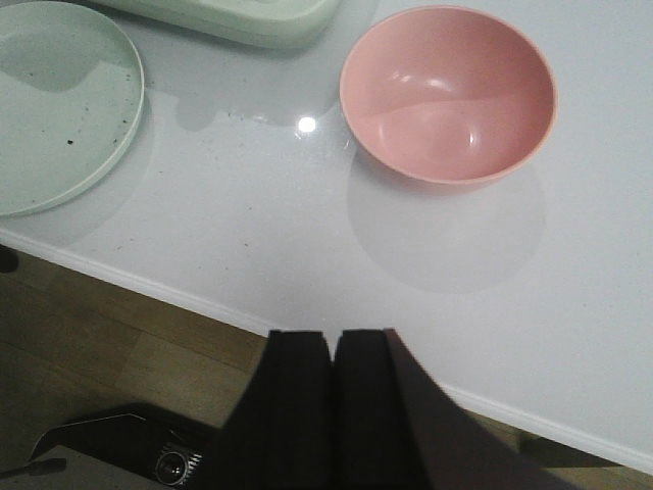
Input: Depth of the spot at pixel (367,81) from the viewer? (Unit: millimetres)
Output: 346 millimetres from the camera.
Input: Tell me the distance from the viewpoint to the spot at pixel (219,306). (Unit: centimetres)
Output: It's about 33.0 centimetres away.
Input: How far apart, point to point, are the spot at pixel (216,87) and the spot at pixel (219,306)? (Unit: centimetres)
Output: Straight line: 17.4 centimetres.
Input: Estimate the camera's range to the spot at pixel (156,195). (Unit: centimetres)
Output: The spot at pixel (156,195) sits about 35.9 centimetres away.
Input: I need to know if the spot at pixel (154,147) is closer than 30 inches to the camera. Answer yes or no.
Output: yes
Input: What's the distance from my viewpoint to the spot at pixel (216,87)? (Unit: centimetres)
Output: The spot at pixel (216,87) sits about 39.2 centimetres away.
